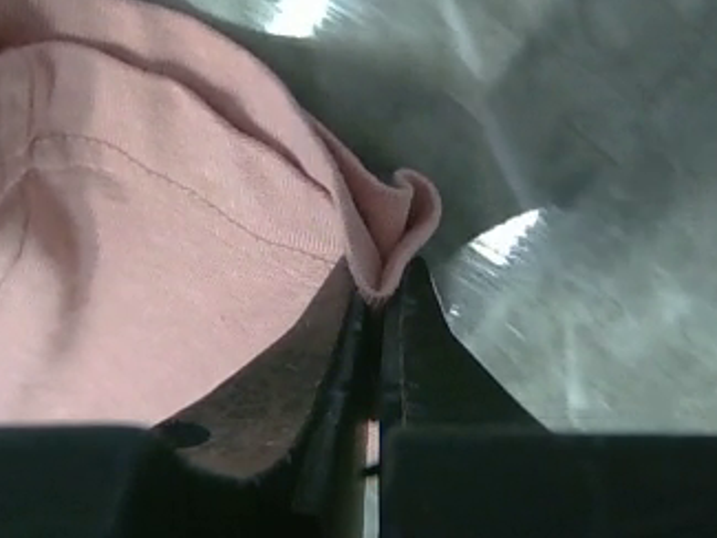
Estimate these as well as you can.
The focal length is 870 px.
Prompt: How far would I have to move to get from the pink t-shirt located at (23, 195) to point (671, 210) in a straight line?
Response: 0.124 meters.

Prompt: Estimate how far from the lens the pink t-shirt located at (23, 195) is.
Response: 0.176 meters.

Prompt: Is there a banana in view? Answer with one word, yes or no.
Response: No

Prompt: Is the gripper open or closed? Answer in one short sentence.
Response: The gripper is closed, pinching the edge of the fabric.

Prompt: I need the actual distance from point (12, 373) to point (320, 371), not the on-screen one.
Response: 0.142 meters.

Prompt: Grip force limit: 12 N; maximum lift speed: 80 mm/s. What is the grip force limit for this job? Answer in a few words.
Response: 12 N

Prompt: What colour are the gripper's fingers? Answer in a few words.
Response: Black or dark grey

